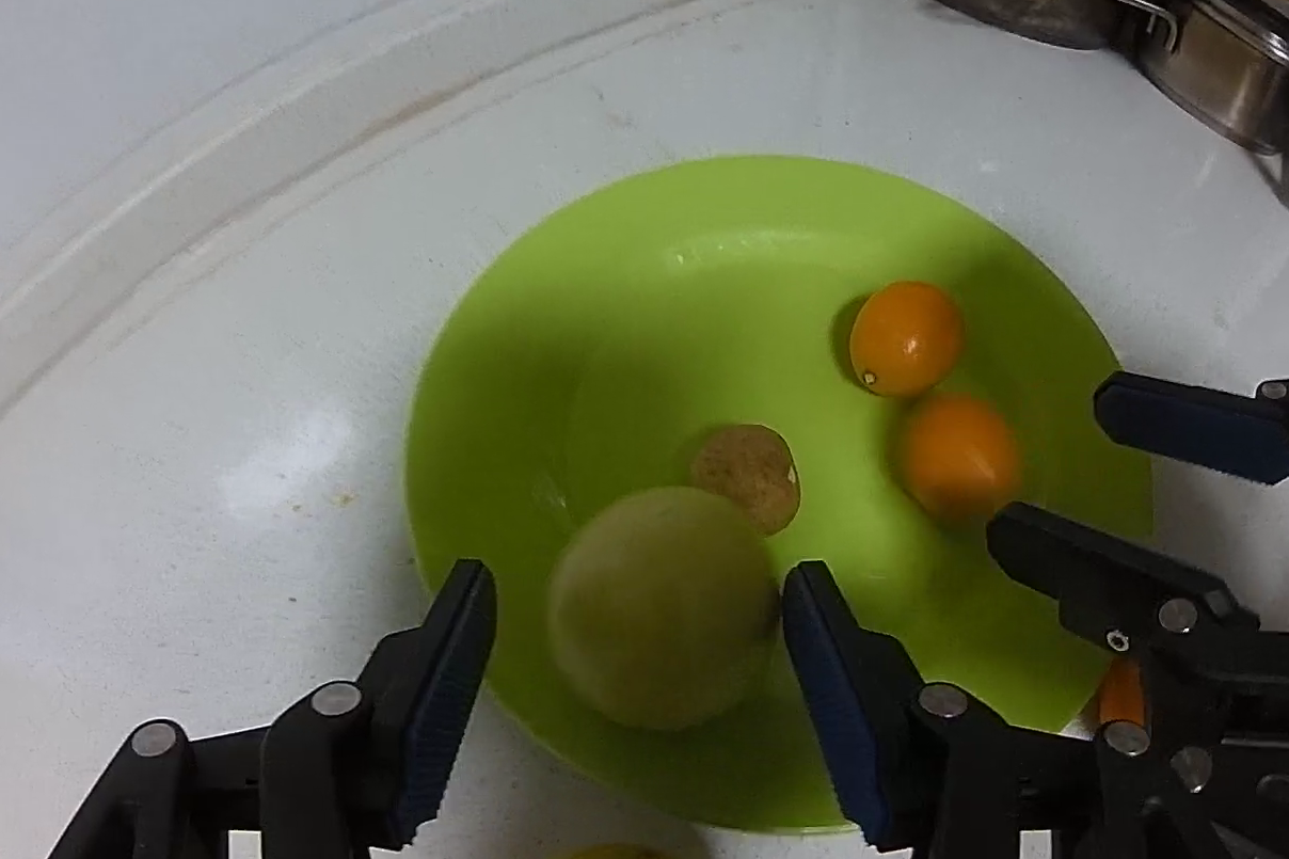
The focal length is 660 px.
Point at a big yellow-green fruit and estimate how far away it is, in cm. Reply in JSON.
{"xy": [661, 595], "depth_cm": 10.2}
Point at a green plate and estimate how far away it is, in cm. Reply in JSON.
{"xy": [679, 302], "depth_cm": 21.5}
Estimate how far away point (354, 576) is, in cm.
17.5
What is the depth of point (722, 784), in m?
0.12
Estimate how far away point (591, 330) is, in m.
0.21
